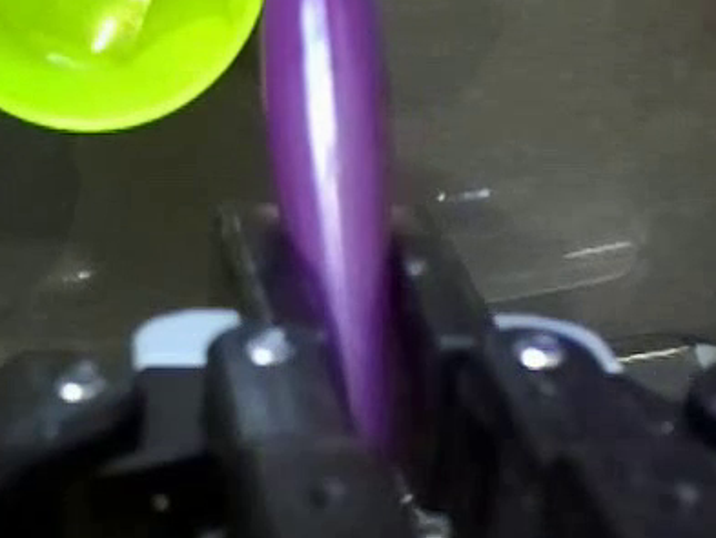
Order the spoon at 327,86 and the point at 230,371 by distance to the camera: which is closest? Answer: Pretty sure it's the point at 230,371.
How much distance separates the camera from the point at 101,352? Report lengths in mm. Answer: Estimated at 457 millimeters.
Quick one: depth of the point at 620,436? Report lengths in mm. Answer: 117 millimeters.
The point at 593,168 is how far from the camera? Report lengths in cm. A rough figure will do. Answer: It's about 43 centimeters away.
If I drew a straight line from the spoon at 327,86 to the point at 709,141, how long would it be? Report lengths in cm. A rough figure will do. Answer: Approximately 28 centimeters.
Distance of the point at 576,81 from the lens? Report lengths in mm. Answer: It's 421 millimeters away.
